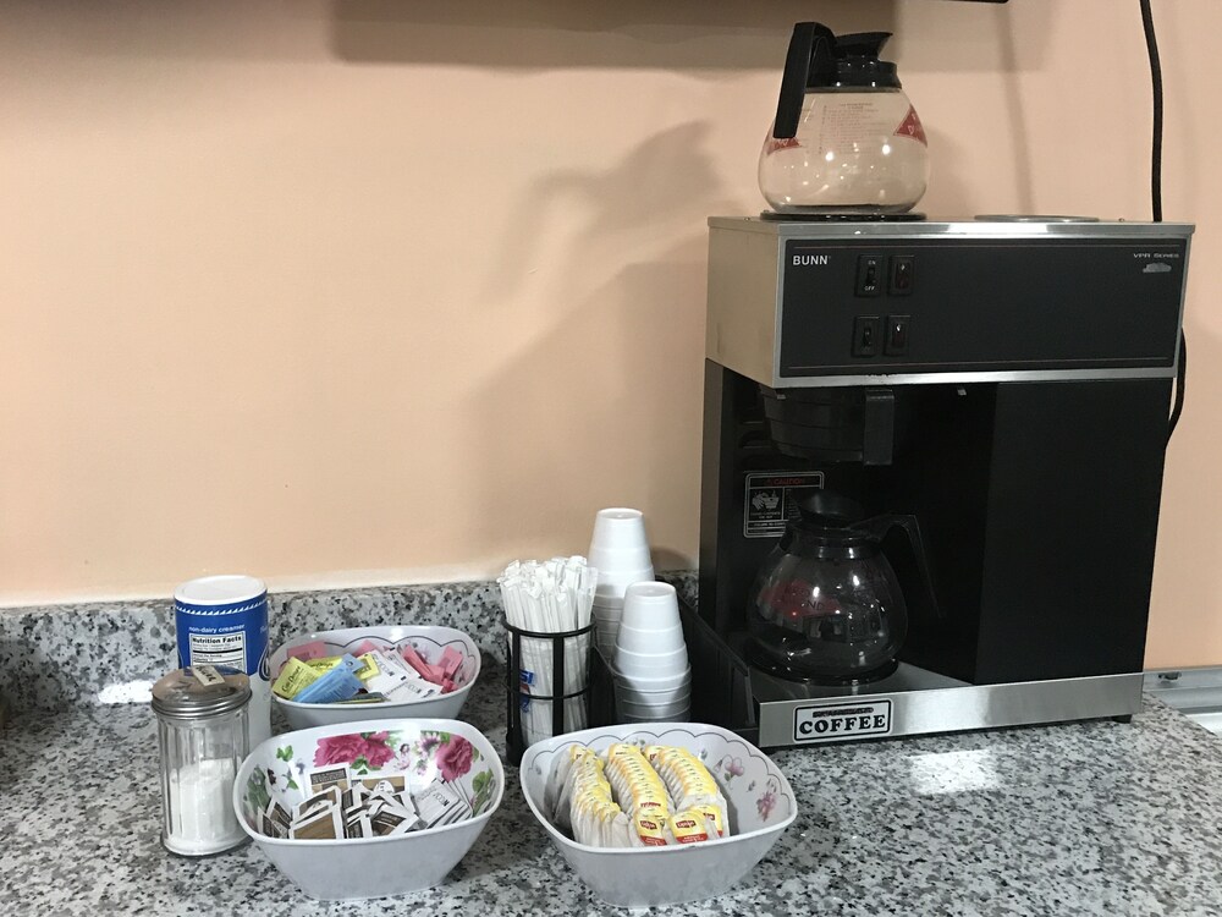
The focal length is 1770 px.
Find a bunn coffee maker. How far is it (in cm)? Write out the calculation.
Pixel: (945, 449)
Endpoints: (868, 735), (1000, 218)
Size in the image = sqrt((1000 - 868)**2 + (735 - 218)**2) = 534 px
Actual size ~ 47.0 cm
Distance = focal length * actual size / size in the image = 1770 * 47.0 / 534 = 155.8 cm
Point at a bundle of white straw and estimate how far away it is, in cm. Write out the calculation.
Pixel: (550, 613)
Endpoints: (548, 561), (550, 735)
Size in the image = sqrt((550 - 548)**2 + (735 - 561)**2) = 174 px
Actual size ~ 15.1 cm
Distance = focal length * actual size / size in the image = 1770 * 15.1 / 174 = 153.6 cm
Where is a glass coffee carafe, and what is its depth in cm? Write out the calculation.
Pixel: (842, 130)
Endpoints: (825, 27), (854, 210)
Size in the image = sqrt((854 - 825)**2 + (210 - 27)**2) = 185 px
Actual size ~ 16.5 cm
Distance = focal length * actual size / size in the image = 1770 * 16.5 / 185 = 157.9 cm
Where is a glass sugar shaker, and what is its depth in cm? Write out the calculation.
Pixel: (202, 756)
Endpoints: (199, 854), (204, 665)
Size in the image = sqrt((204 - 199)**2 + (854 - 665)**2) = 189 px
Actual size ~ 15.0 cm
Distance = focal length * actual size / size in the image = 1770 * 15.0 / 189 = 140.5 cm
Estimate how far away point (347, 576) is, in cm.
173.4
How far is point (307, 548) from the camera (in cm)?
172.1
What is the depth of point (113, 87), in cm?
159.7
